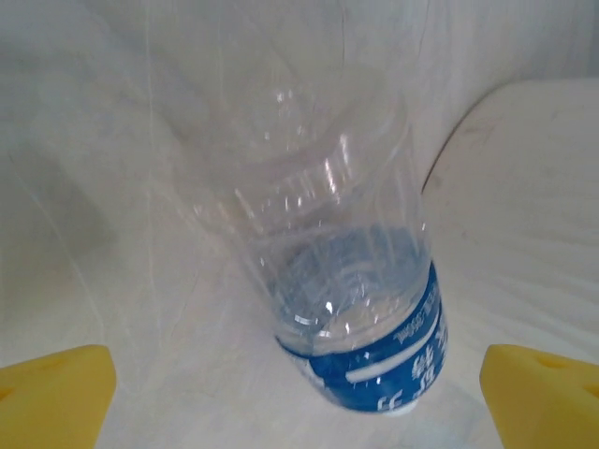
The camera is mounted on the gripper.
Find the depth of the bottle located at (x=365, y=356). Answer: roughly 11.7 cm
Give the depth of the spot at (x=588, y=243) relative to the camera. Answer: roughly 14.6 cm
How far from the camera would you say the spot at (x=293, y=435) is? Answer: roughly 20.2 cm
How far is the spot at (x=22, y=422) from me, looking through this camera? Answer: roughly 6.4 cm
